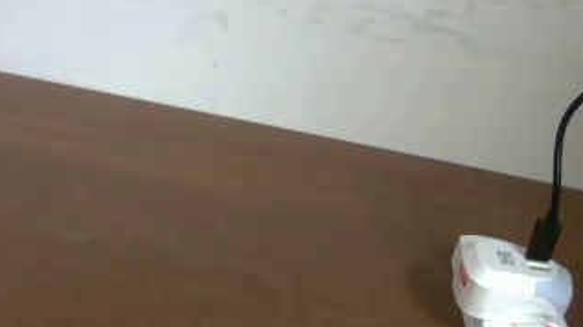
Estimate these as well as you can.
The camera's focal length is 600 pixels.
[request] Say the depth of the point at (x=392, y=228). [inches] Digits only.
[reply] 19.4
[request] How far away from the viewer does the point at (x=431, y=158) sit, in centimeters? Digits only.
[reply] 63.4
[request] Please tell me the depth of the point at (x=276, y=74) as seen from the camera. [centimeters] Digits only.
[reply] 60.9
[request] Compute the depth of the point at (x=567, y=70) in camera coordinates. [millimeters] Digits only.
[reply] 582
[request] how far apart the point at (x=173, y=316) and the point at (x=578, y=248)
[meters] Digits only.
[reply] 0.367
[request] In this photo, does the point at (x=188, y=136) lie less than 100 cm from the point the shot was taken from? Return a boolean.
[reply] true
